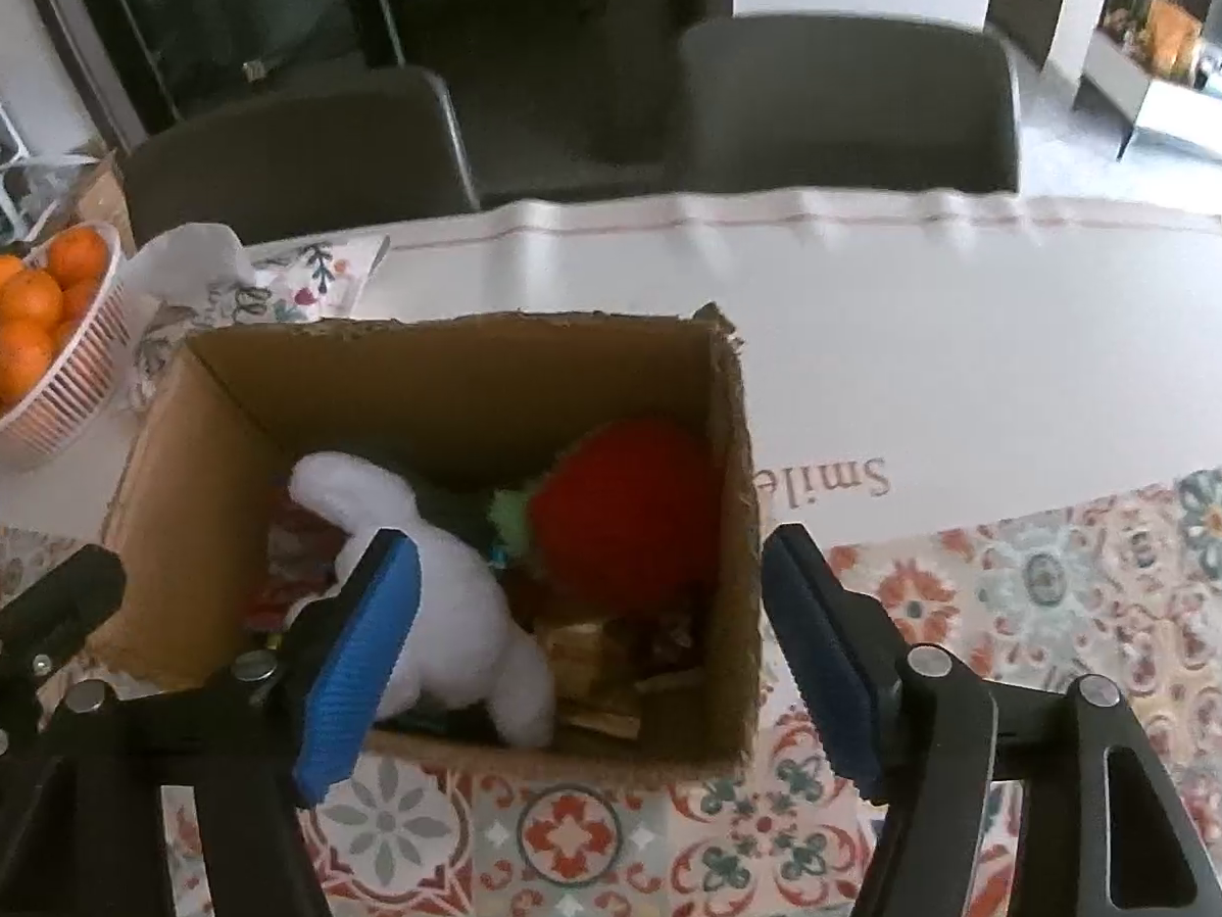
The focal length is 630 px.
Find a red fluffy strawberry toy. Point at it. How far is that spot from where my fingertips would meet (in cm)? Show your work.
Where the fingertips would meet: at (592, 545), depth ≈ 12.9 cm
Red fluffy strawberry toy: at (620, 528), depth ≈ 23.2 cm
Ahead = object depth - fingertip depth = 23.2 - 12.9 = 10.3 cm
Right of the fingertips ≈ 1.1 cm
Down from the fingertips ≈ 2.2 cm
Straight-line distance = √(ahead² + right² + down²) = √(10.3² + 1.1² + 2.2²) = 10.6 cm
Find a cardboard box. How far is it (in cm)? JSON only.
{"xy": [478, 399], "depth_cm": 25.8}
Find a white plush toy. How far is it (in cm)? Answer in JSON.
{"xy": [467, 653], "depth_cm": 22.5}
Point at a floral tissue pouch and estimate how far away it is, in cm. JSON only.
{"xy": [313, 280], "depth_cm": 40.1}
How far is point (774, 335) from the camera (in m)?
0.401
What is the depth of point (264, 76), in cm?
127.0
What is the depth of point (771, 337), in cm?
40.0
